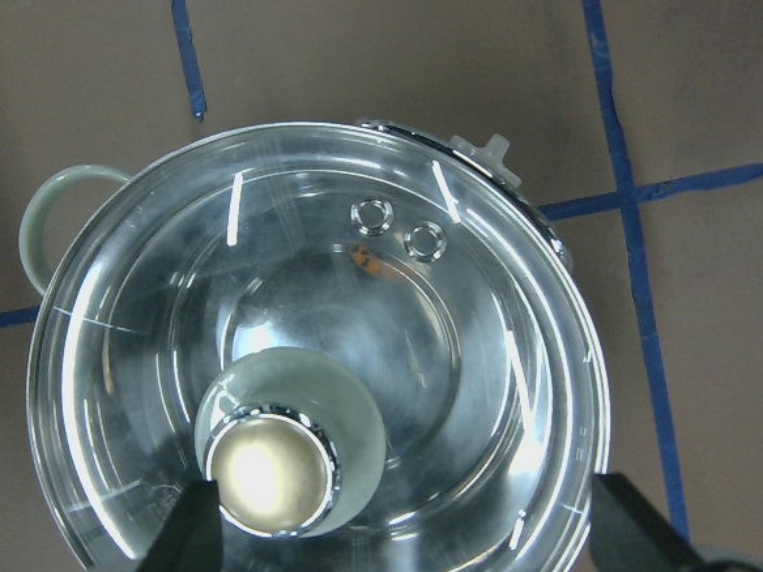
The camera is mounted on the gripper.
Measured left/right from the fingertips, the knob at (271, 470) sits 3.8 centimetres left.
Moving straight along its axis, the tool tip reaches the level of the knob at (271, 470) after 2.9 centimetres.
